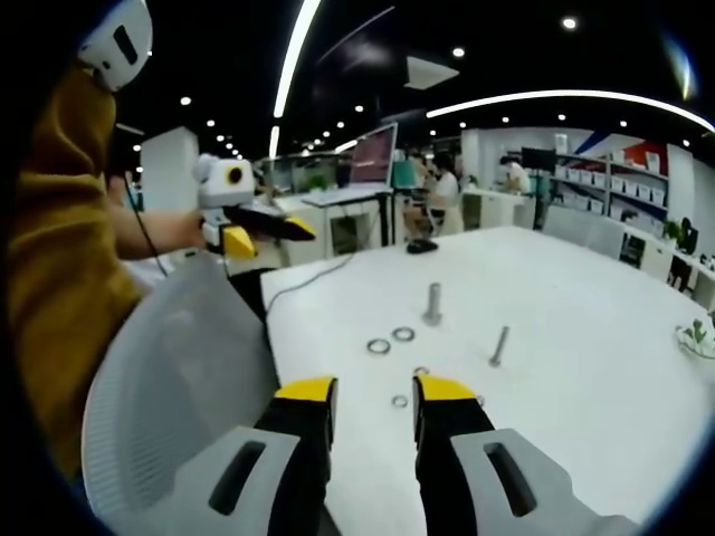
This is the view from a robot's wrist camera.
Can you tell how far the large bolt at (434, 304) is from the camera? Tell me briefly.
Answer: The large bolt at (434, 304) sits about 1.2 feet away.
Between pixel (553, 250) and pixel (292, 160), which is further from where the shot was taken? Tell me briefly.
Answer: Pixel (292, 160) is the more distant one.
Which has the larger depth value, pixel (501, 161) or pixel (441, 340)? Tell me briefly.
Answer: Pixel (501, 161) sits farther back.
how far between the large bolt at (434, 304) and pixel (501, 161)
Tell me briefly.
Answer: Straight line: 15.3 feet.
As seen in the photo, which lies farther from the camera: pixel (477, 164) or pixel (544, 160)? Tell me briefly.
Answer: Farther: pixel (477, 164)
What's the camera depth reading for pixel (298, 151)? Tell me briefly.
Answer: The camera is 14.4 feet from pixel (298, 151).
How far are pixel (553, 250) and pixel (441, 340) from each other? Tell me briefly.
Answer: It's about 2.3 feet.
